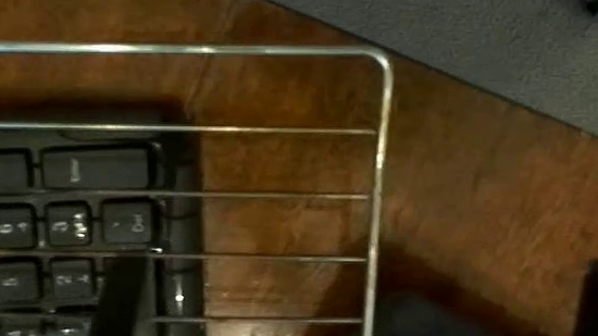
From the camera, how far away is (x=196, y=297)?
0.28 m

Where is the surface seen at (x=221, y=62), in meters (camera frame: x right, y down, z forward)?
(-0.027, -0.037, 0.278)

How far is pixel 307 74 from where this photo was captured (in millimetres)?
280

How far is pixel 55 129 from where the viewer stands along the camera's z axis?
0.26m

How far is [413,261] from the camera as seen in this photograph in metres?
0.29

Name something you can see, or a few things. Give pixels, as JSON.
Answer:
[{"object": "shiny metal wire rack", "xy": [375, 239]}]

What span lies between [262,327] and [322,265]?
0.03m

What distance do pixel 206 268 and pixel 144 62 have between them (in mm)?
78

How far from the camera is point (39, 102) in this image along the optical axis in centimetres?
27.7

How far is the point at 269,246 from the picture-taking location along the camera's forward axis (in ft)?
0.95

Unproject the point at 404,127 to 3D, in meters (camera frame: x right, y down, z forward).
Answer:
(0.036, -0.014, 0.286)

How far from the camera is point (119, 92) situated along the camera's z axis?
278mm

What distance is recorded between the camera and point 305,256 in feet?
0.96

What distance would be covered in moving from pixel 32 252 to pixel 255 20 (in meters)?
0.11

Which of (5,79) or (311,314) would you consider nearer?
(5,79)

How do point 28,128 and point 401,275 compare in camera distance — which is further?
point 401,275

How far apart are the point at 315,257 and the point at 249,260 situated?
0.079ft
